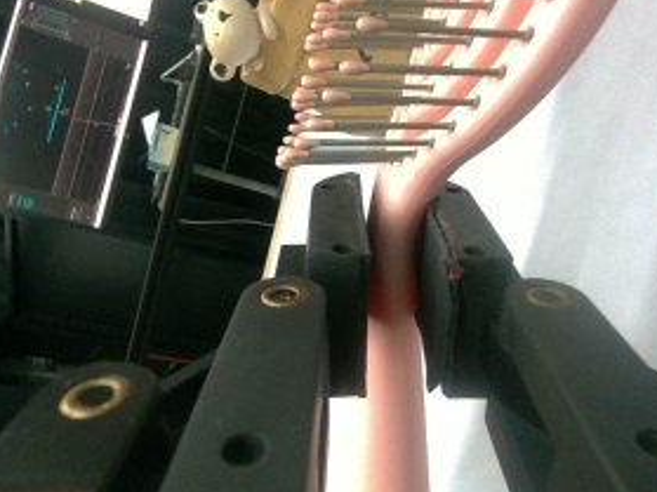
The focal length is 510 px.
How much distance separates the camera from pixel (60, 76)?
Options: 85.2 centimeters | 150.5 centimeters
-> 150.5 centimeters
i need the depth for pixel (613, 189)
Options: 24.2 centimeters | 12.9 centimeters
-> 12.9 centimeters
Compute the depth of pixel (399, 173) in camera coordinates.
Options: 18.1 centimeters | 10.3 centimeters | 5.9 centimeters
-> 10.3 centimeters
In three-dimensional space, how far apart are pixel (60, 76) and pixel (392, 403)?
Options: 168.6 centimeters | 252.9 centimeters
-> 168.6 centimeters
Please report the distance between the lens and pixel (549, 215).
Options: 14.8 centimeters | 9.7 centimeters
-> 14.8 centimeters
